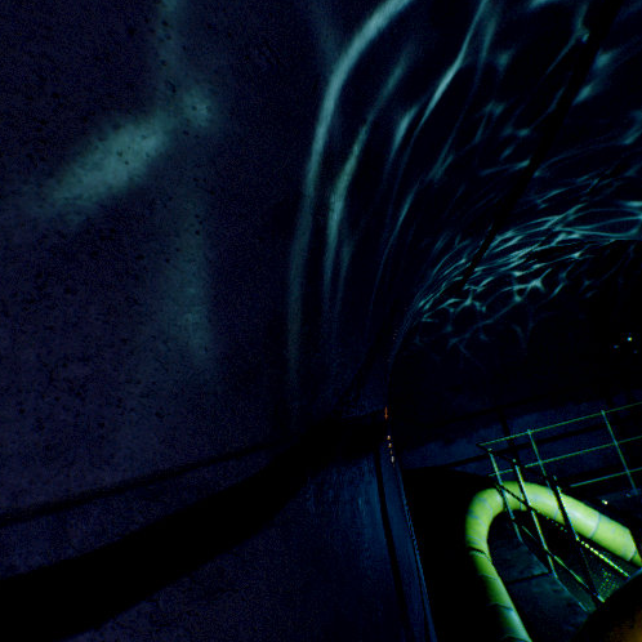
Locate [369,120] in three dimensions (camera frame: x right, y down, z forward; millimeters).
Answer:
(156, -642, 1301)

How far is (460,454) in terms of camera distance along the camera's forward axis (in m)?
8.33

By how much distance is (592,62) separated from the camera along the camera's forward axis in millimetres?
2249

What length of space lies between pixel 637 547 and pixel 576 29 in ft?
9.82

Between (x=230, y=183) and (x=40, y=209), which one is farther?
(x=230, y=183)

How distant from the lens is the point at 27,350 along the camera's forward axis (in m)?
0.75

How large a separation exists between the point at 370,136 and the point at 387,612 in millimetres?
1734

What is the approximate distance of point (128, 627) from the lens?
2.65ft

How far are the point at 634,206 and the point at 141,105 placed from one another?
538cm

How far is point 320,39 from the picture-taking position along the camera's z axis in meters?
1.02

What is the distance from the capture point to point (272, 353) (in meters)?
1.12

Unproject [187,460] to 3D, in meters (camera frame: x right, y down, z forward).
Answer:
(-0.29, 0.31, 0.93)

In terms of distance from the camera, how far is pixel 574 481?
7.74 meters

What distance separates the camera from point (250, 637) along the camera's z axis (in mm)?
954

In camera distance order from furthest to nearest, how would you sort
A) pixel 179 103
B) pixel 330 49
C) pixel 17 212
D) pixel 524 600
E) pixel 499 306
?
1. pixel 499 306
2. pixel 524 600
3. pixel 330 49
4. pixel 179 103
5. pixel 17 212

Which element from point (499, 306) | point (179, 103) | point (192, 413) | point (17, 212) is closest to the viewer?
point (17, 212)

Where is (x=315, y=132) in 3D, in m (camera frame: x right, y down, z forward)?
(-0.02, -0.52, 1.12)

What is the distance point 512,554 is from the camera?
17.7 feet

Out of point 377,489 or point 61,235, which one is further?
point 377,489

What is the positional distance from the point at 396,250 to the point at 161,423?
162 centimetres

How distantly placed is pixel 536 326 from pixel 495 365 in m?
1.11

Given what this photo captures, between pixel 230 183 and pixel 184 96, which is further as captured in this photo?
pixel 230 183

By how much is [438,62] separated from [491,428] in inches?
318
